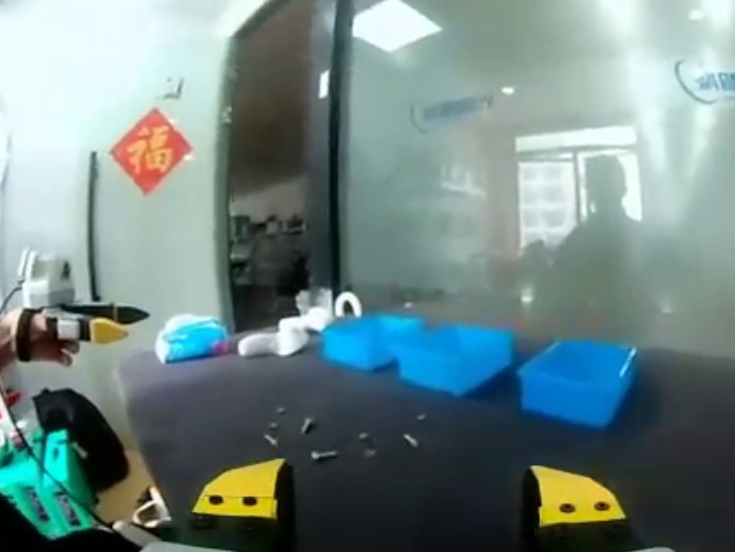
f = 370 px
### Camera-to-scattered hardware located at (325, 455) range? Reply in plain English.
Roughly 0.32 m from the viewpoint.

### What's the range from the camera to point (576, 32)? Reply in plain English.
The camera is 0.55 m from point (576, 32).

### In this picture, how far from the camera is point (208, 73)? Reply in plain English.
Roughly 1.66 m.

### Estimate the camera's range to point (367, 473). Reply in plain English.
Estimated at 0.29 m.

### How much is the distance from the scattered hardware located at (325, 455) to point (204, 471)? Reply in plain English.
~0.12 m

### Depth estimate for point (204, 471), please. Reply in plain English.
Roughly 0.29 m from the viewpoint.

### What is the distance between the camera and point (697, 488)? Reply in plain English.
Depth: 0.16 m.

